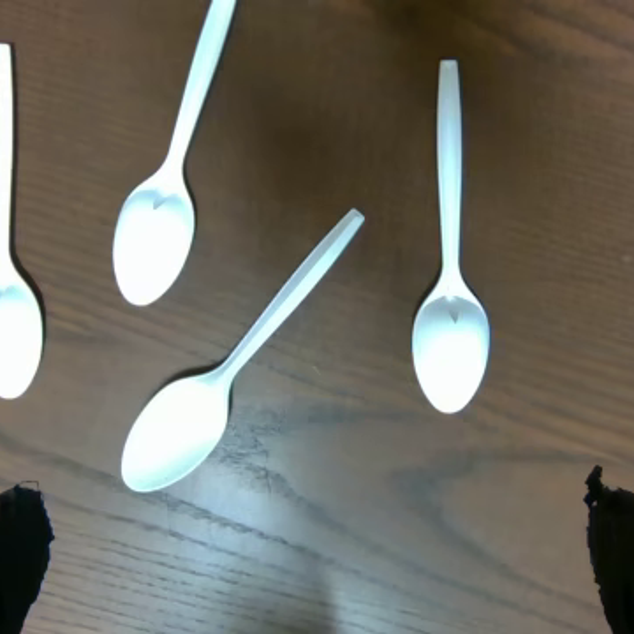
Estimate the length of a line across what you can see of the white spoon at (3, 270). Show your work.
Physical span: about 17.0 cm
Edge pixels: (3, 44), (3, 397)
Apparent span = 397 - 44 = 353 px
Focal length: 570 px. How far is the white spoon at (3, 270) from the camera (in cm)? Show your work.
Distance = focal length * physical span / apparent span = 570 * 17.0 / 353 = 27.5 cm
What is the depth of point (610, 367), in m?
0.284
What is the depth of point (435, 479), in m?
0.286
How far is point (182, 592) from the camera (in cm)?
28.9
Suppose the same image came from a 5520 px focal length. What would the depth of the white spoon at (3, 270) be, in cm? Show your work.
Distance = focal length * physical span / apparent span = 5520 * 17.0 / 353 = 265.8 cm
